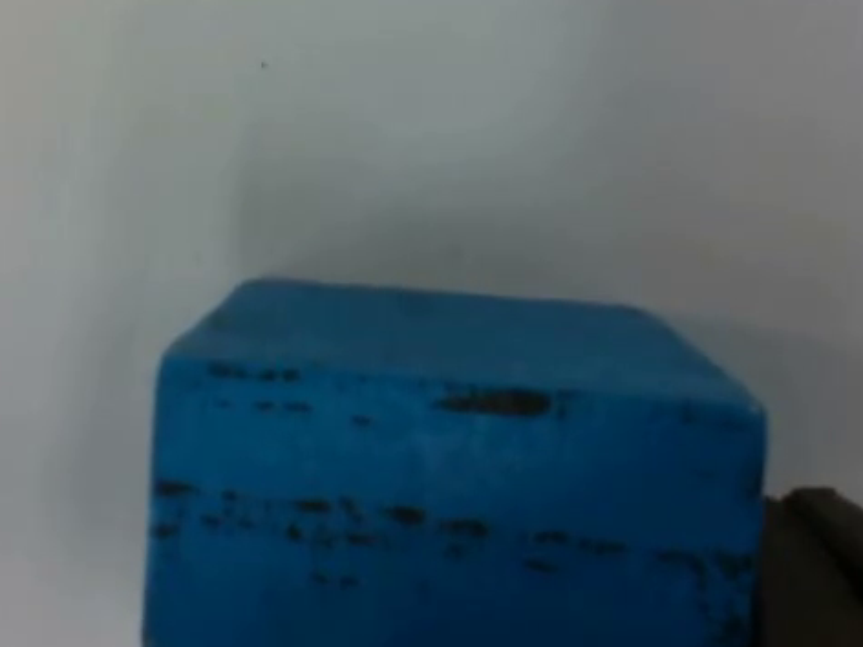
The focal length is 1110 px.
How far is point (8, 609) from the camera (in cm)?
15.3
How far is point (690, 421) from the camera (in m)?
0.09
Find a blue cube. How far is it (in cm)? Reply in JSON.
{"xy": [450, 483], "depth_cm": 9.5}
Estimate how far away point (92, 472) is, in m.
0.15
